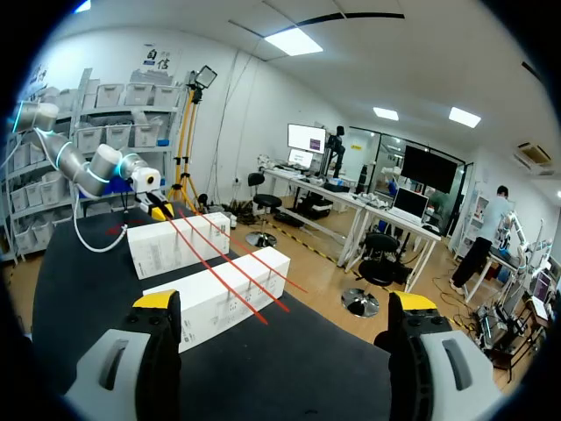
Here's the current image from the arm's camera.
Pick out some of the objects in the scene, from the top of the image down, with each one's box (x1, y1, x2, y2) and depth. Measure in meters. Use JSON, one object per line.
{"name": "white plastic bin", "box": [154, 85, 179, 107], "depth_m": 1.288}
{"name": "computer monitor", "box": [288, 124, 326, 153], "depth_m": 2.364}
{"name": "large black screen", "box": [401, 146, 458, 193], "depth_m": 1.376}
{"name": "computer monitor", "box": [288, 148, 313, 168], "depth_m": 2.550}
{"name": "black stool", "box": [245, 173, 282, 247], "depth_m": 2.187}
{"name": "computer monitor", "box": [393, 188, 429, 218], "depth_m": 1.570}
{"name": "white cardboard box", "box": [127, 212, 230, 279], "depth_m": 0.341}
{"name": "black stool", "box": [341, 233, 399, 318], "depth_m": 1.321}
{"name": "white cardboard box", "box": [143, 247, 290, 353], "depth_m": 0.236}

